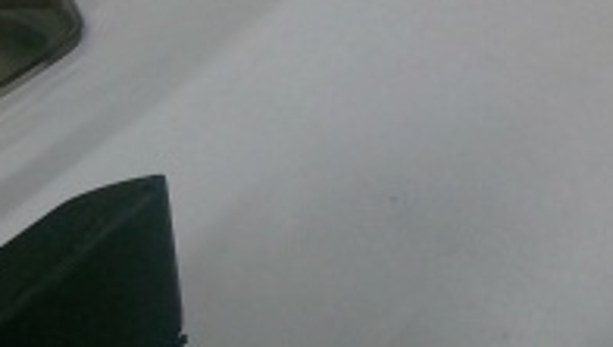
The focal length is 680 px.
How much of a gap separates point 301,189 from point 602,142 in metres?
0.073

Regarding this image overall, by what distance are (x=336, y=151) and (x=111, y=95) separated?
6.0 cm

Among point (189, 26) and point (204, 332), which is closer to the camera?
point (204, 332)

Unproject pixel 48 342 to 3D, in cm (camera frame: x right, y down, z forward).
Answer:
(-2.3, 1.6, 6.9)

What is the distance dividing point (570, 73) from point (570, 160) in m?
0.029

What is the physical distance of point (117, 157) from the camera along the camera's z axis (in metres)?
0.171

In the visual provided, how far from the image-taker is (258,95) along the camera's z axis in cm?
17.8

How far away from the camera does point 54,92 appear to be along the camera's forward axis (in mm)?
186

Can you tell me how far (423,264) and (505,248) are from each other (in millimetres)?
18

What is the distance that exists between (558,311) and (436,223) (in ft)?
0.107

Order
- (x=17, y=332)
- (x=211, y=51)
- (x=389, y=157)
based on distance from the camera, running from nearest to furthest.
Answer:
(x=17, y=332)
(x=389, y=157)
(x=211, y=51)

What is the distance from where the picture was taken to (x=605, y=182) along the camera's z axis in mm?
150

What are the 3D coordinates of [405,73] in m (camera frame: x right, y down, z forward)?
(0.026, -0.026, 0.176)

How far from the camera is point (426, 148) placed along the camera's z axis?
16.2cm

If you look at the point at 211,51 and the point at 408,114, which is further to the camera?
the point at 211,51

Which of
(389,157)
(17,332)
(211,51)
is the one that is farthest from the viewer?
(211,51)

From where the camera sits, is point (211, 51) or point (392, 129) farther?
point (211, 51)

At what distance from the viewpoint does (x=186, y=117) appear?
6.94 inches

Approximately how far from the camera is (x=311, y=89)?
0.177 metres

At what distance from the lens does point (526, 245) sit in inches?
5.65

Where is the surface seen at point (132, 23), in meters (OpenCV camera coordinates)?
(-0.046, -0.041, 0.198)

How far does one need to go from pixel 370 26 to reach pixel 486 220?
0.225 feet

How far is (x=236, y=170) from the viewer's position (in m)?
0.165
